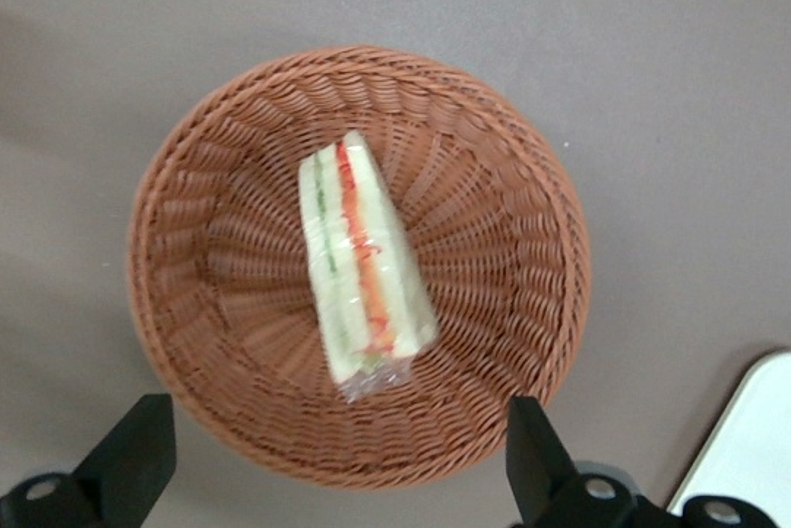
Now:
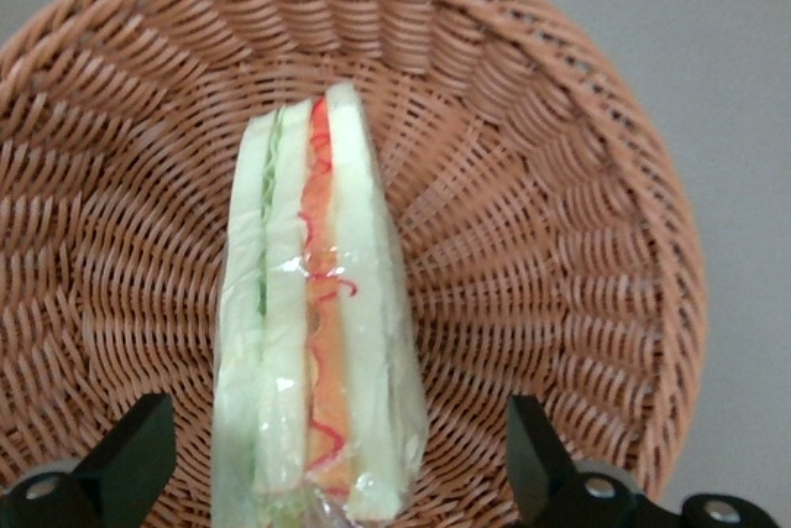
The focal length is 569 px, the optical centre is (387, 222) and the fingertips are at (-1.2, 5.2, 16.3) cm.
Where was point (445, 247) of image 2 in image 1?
[431, 216]
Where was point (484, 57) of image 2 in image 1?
[432, 101]
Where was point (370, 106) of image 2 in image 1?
[371, 137]
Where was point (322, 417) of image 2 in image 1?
[374, 314]
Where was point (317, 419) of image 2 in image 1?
[372, 316]
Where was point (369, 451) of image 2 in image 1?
[398, 325]
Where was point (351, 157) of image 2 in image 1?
[365, 177]
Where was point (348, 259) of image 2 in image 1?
[373, 234]
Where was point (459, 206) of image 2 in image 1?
[435, 189]
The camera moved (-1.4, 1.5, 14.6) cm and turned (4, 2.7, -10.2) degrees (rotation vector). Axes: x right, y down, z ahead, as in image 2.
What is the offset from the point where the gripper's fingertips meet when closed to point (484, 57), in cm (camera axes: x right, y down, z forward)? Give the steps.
Same point in image 1: (432, 101)
Lens distortion: small
With the camera's turn undone = (432, 101) rotated by (-4, -2.7, 10.2) degrees = (422, 149)
Parallax in y = 149 - 57 = 92 px
Pixels from centre = 149 - 222 = -73 px
Depth = (focal length * move down - pixels from centre * move ahead) / parallax = (569 * 1.5 - (-73) * 14.6) / 92 = (853.5 - (-1065.8)) / 92 = 1919.3 / 92 = 20.9 cm
Right of the camera = (x - centre x) * depth / focal length = (484 - 387) * 20.9 / 569 = 3.6 cm
Down from the camera = (y - centre y) * depth / focal length = (57 - 222) * 20.9 / 569 = -6.1 cm
Offset = (right, down, depth) - fingertips = (3.6, -6.1, 20.9) - (-1.2, 5.2, 16.3) = (4.8, -11.3, 4.6) cm
If I closed now, would that point be between the fingertips? no
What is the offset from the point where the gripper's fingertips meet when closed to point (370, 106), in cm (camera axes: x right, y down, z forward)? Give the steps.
Same point in image 1: (371, 137)
Lens distortion: small
With the camera's turn undone = (371, 137) rotated by (-4, -2.7, 10.2) degrees = (356, 173)
Parallax in y = 173 - 106 = 67 px
Pixels from centre = 173 - 222 = -49 px
Depth = (focal length * move down - pixels from centre * move ahead) / parallax = (569 * 1.5 - (-49) * 14.6) / 67 = (853.5 - (-715.4)) / 67 = 1568.9 / 67 = 23.4 cm
Right of the camera = (x - centre x) * depth / focal length = (370 - 387) * 23.4 / 569 = -0.7 cm
Down from the camera = (y - centre y) * depth / focal length = (106 - 222) * 23.4 / 569 = -4.8 cm
Offset = (right, down, depth) - fingertips = (-0.7, -4.8, 23.4) - (-1.2, 5.2, 16.3) = (0.5, -10.0, 7.1) cm
If I closed now, would that point be between the fingertips? no
